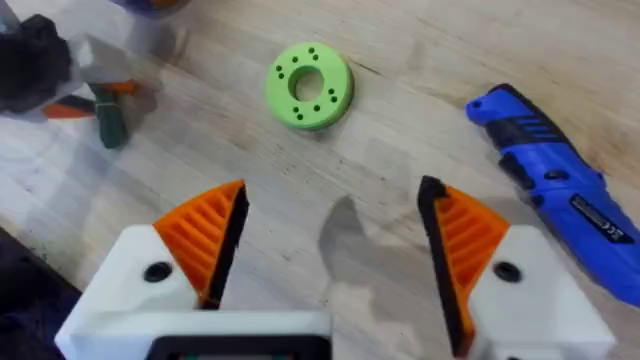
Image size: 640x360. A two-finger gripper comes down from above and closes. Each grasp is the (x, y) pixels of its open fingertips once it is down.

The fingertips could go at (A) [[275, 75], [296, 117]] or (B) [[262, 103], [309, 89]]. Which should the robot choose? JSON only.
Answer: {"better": "B", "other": "too_narrow"}

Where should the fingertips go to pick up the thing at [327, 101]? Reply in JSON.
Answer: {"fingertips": [[312, 87], [349, 53]]}

